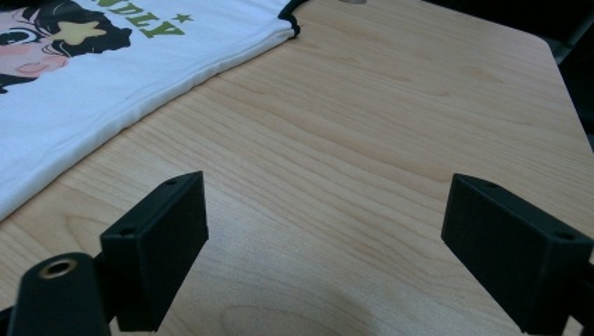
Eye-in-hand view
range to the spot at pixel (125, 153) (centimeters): 15
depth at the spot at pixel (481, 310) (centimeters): 12
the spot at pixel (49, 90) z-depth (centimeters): 17
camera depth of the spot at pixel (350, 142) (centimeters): 18
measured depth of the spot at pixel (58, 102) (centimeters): 17
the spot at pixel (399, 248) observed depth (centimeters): 14
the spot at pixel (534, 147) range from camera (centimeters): 21
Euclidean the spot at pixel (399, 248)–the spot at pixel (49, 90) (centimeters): 21
